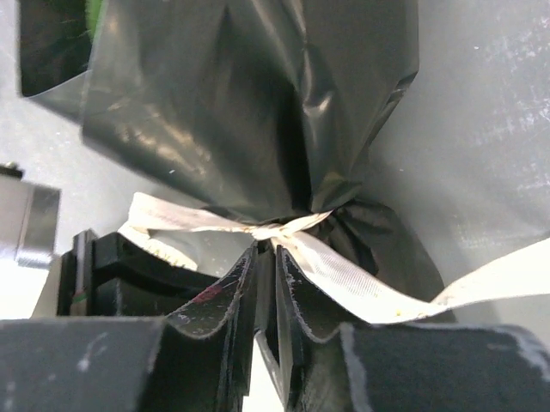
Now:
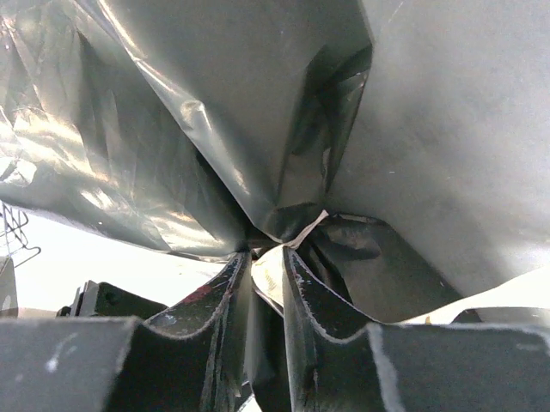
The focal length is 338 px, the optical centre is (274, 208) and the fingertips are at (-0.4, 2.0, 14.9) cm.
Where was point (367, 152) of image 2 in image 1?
[383, 151]
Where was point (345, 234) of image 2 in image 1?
[364, 214]
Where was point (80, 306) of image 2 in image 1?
[95, 253]
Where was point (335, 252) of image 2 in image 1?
[357, 227]
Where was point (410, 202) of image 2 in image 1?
[414, 196]
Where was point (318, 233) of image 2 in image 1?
[343, 210]
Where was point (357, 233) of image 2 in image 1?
[374, 214]
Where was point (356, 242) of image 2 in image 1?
[373, 220]
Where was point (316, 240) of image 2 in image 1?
[341, 216]
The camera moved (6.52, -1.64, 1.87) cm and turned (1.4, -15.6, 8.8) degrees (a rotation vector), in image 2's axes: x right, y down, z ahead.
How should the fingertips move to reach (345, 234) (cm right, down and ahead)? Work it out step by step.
In image 1: (364, 214)
Lens distortion: small
Without the rotation = (364, 214) rotated by (-1.4, 15.6, -8.8) degrees = (473, 200)
Shift in x = 473 - 345 = 128 px
Pixels from centre = 473 - 274 = 199 px
Depth = (focal length * move right - pixels from centre * move ahead) / shift = (338 * 6.52 - 199 * 1.87) / 128 = (2203.76 - 372.13) / 128 = 1831.63 / 128 = 14.3 cm
Right of the camera = (x - centre x) * depth / focal length = (345 - 274) * 14.3 / 338 = 3.0 cm
Down from the camera = (y - centre y) * depth / focal length = (234 - 208) * 14.3 / 338 = 1.1 cm
From the fingertips = (right, down, depth) - fingertips = (3.0, 1.1, 14.3) - (-0.4, 2.0, 14.9) = (3.4, -0.9, -0.6) cm
Is that point where the fingertips would close? maybe
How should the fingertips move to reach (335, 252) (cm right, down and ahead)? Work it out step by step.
In image 1: (357, 227)
Lens distortion: small
Without the rotation = (357, 227) rotated by (-1.4, 15.6, -8.8) degrees = (467, 216)
Shift in x = 467 - 335 = 132 px
Pixels from centre = 467 - 274 = 193 px
Depth = (focal length * move right - pixels from centre * move ahead) / shift = (338 * 6.52 - 193 * 1.87) / 132 = (2203.76 - 360.91) / 132 = 1842.85 / 132 = 14.0 cm
Right of the camera = (x - centre x) * depth / focal length = (335 - 274) * 14.0 / 338 = 2.5 cm
Down from the camera = (y - centre y) * depth / focal length = (252 - 208) * 14.0 / 338 = 1.8 cm
From the fingertips = (right, down, depth) - fingertips = (2.5, 1.8, 14.0) - (-0.4, 2.0, 14.9) = (2.9, -0.2, -0.9) cm
Is that point where the fingertips would close? maybe
